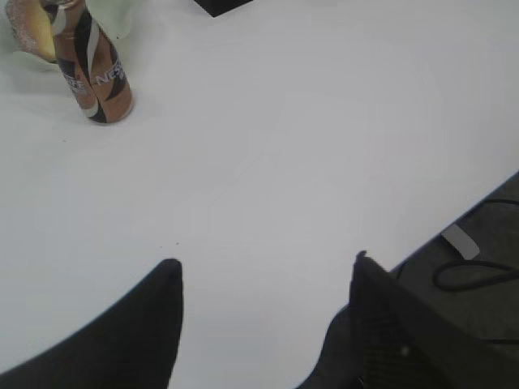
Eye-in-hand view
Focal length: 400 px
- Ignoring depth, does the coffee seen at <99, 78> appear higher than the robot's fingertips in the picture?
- Yes
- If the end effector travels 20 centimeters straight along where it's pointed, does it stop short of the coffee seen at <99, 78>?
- Yes
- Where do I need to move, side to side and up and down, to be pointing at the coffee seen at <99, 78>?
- Left by 16.3 centimeters; up by 2.5 centimeters
